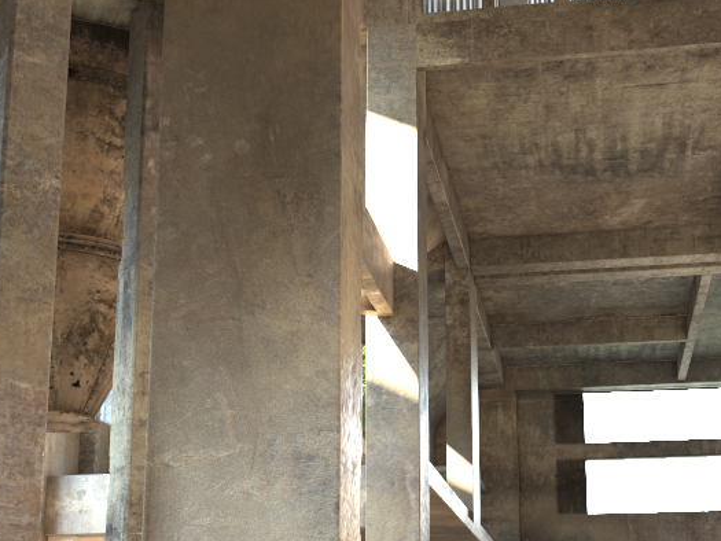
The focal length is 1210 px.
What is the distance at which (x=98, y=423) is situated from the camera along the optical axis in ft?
32.4

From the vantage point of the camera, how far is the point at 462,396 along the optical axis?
68.6 ft

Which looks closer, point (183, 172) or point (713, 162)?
point (183, 172)

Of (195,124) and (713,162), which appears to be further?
(713,162)

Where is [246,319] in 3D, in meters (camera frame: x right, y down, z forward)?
(-0.63, 0.28, 6.78)

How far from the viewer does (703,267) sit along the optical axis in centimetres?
2153

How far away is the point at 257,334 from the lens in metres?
6.74

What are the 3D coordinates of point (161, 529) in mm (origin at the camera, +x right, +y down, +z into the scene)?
(-1081, 1402, 6482)

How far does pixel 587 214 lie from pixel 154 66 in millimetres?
13075

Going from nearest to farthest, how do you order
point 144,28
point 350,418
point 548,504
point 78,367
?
point 350,418
point 144,28
point 78,367
point 548,504

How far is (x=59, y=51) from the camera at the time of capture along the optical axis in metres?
6.89

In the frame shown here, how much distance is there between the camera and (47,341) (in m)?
6.36

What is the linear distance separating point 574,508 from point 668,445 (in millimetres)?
2786

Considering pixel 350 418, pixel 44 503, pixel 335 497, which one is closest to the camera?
pixel 335 497

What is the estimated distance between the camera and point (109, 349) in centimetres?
977

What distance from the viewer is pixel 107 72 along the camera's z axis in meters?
9.36

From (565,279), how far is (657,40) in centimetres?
834

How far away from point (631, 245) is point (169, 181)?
15229 millimetres

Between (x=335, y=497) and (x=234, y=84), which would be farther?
(x=234, y=84)

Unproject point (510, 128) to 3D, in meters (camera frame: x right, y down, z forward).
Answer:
(2.16, -2.02, 17.66)

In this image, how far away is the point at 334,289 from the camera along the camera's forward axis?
6744mm

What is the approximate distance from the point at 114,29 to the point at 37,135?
2889mm

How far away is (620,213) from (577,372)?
9.96 metres
